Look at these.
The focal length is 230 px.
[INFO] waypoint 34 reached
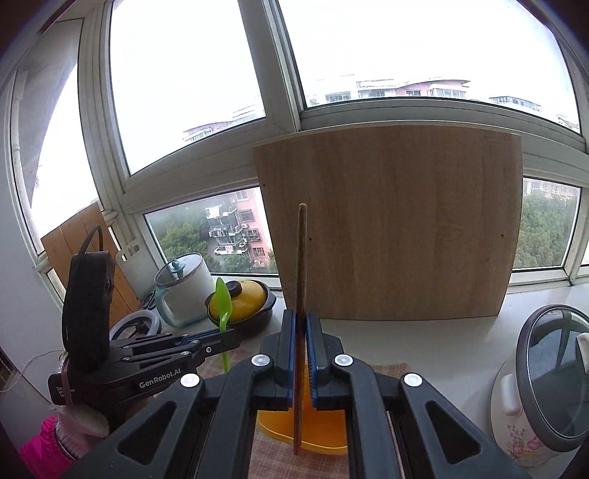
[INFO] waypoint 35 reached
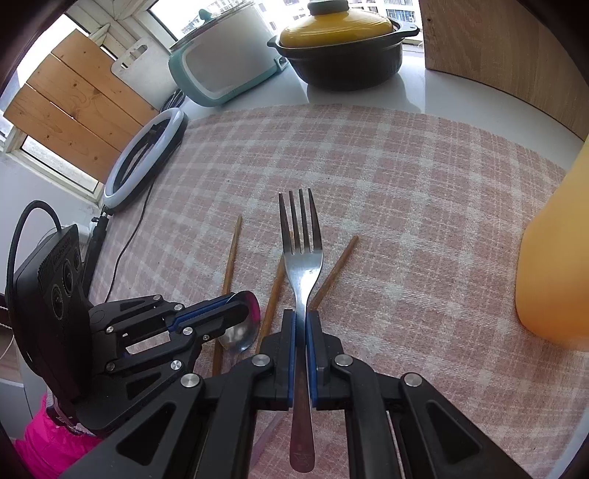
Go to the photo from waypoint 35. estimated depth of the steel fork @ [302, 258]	134 mm
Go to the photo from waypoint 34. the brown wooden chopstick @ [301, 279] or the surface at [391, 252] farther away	The surface at [391, 252]
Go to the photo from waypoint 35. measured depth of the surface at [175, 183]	283 mm
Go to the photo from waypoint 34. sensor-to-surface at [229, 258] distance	738 mm
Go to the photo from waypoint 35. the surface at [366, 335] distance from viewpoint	145 mm
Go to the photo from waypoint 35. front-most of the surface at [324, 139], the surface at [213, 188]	The surface at [324, 139]
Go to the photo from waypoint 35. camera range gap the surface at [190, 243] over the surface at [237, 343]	60 mm
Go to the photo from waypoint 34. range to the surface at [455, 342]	375 mm
